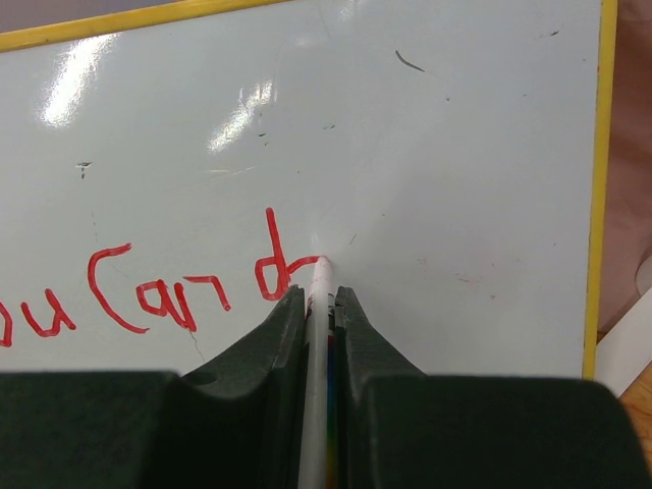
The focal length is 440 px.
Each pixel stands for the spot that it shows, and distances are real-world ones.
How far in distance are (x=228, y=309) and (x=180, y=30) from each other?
0.377 feet

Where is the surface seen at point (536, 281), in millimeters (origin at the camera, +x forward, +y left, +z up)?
(201, -99, -17)

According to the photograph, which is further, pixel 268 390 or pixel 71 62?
pixel 71 62

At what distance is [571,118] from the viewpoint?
6.89 inches

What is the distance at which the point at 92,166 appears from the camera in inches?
6.90

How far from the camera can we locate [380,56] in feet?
0.541

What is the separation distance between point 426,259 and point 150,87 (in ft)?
0.434

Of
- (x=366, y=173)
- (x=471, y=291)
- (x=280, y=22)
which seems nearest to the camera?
(x=280, y=22)

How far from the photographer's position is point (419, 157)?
7.04 inches

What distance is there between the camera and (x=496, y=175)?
7.19 inches

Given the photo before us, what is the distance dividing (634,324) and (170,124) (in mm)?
315

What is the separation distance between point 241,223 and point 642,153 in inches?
12.55

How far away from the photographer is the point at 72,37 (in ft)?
0.522

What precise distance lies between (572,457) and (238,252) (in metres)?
0.170

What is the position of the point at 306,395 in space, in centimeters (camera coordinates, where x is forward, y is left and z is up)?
(10.9, 0.5, -3.7)

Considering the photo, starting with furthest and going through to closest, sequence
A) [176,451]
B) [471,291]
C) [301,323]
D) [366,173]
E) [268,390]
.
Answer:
[471,291]
[366,173]
[301,323]
[268,390]
[176,451]

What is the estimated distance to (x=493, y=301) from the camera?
8.03 inches

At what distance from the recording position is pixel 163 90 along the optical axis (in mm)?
166

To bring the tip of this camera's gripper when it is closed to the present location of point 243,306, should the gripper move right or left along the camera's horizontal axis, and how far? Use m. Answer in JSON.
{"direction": "left", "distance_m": 0.036}

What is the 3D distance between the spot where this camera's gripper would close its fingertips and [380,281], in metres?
0.055

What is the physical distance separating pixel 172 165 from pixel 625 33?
0.236m

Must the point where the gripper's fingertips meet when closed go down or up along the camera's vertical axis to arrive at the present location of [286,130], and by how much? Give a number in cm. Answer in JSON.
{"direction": "up", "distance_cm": 6.4}

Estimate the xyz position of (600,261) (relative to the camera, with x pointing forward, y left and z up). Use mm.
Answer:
(199, -129, -8)

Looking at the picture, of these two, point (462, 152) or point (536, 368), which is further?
point (536, 368)

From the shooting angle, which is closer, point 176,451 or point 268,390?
point 176,451

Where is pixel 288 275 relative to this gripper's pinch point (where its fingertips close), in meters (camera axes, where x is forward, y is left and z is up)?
(0.046, 0.015, 0.005)

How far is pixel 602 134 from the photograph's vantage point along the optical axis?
17.8 centimetres
